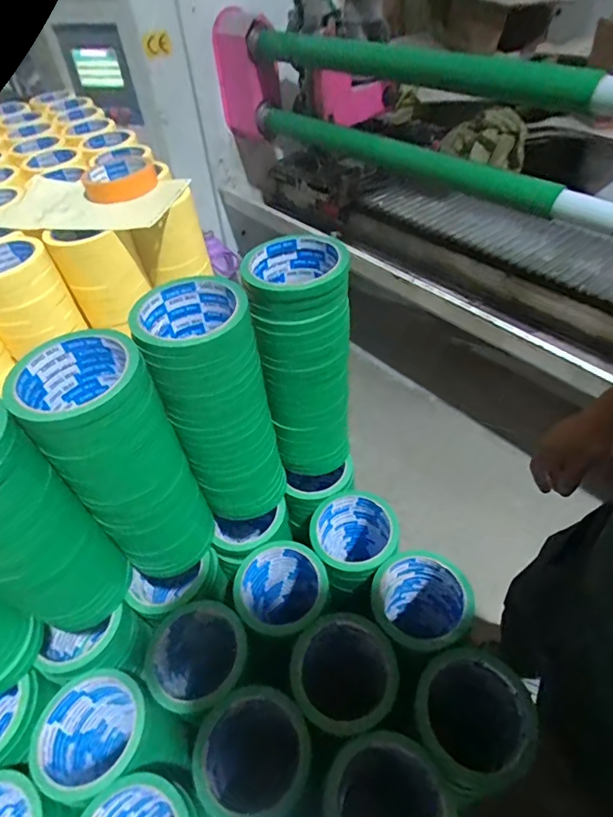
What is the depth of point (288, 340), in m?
0.442
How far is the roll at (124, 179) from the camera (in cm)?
62.7
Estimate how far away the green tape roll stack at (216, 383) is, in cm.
44.7
